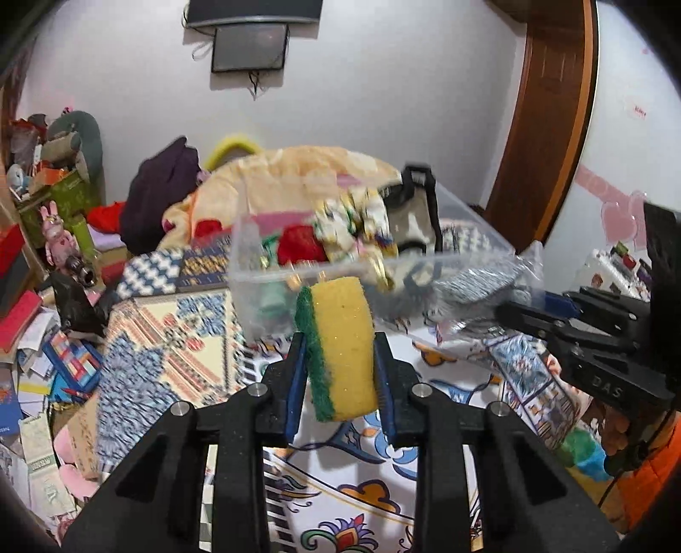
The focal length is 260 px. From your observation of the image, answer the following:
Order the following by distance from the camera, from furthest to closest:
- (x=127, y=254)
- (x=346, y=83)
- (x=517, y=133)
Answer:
(x=517, y=133), (x=346, y=83), (x=127, y=254)

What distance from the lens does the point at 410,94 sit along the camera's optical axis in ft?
4.572

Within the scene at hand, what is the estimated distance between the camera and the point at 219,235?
42.2 centimetres

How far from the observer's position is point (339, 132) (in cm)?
145.9

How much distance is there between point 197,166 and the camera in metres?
0.764

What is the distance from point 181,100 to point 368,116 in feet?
3.759

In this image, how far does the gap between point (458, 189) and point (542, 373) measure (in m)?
2.204

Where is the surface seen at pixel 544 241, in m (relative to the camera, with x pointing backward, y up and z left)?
(-1.122, 0.182, -1.130)

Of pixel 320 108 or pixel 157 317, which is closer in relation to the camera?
pixel 157 317

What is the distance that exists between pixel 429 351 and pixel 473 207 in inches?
95.96

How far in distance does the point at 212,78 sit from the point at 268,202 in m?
1.361

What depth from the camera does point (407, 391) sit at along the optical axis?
0.076 metres

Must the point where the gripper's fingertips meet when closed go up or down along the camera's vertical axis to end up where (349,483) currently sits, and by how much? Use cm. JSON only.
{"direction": "down", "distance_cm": 9.9}

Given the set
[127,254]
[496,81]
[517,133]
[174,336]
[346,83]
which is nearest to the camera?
[174,336]

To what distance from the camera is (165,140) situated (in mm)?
1111

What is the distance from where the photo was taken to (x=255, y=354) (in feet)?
0.644

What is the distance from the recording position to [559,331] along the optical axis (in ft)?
0.372

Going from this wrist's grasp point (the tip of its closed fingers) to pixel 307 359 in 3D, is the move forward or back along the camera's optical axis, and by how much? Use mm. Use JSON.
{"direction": "back", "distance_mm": 21}

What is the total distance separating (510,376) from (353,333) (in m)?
0.186

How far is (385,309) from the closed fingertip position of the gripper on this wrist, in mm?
100

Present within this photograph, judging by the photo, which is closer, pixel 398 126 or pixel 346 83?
pixel 346 83

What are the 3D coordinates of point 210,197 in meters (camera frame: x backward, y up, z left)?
(-0.646, 0.217, 0.367)

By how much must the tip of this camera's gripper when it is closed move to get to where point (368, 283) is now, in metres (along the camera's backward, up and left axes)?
(-0.059, 0.028, -0.020)

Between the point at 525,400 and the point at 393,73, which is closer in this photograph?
the point at 525,400

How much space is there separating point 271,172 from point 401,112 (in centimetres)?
122.3

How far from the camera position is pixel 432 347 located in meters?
0.216

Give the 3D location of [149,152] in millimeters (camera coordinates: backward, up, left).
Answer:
(-1106, 717, 1124)
